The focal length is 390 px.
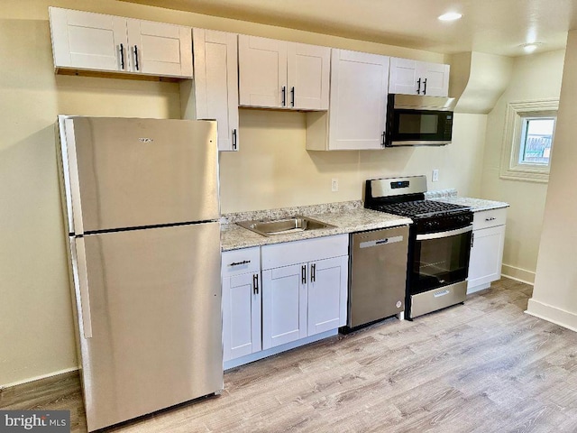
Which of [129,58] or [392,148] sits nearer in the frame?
[129,58]

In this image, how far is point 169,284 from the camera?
214 cm

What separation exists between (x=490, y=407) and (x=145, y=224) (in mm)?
2284

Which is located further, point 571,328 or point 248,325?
point 571,328

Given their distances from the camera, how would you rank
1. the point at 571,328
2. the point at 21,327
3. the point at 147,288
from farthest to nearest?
the point at 571,328 > the point at 21,327 > the point at 147,288

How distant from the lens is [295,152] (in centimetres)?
329

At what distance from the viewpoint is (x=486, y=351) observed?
9.67 ft

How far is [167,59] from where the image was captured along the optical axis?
234 cm

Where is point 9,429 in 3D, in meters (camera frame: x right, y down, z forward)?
(-1.48, 1.13, 2.06)

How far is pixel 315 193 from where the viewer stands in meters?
3.46

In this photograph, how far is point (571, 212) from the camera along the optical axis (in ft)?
10.6

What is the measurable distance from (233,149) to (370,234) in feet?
4.13

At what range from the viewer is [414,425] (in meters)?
2.20

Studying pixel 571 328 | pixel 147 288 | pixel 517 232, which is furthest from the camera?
pixel 517 232

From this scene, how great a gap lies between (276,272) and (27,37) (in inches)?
81.3

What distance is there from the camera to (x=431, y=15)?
271 centimetres

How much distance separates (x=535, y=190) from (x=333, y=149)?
256cm

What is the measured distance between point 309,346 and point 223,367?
2.62 feet

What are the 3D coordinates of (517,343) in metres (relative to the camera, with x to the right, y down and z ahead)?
(1.81, 1.00, 3.07)

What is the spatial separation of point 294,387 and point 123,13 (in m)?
2.63

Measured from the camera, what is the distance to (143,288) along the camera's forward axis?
2.07m

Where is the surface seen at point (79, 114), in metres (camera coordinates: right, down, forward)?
(-1.31, -0.64, 2.44)

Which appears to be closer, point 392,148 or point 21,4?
point 21,4
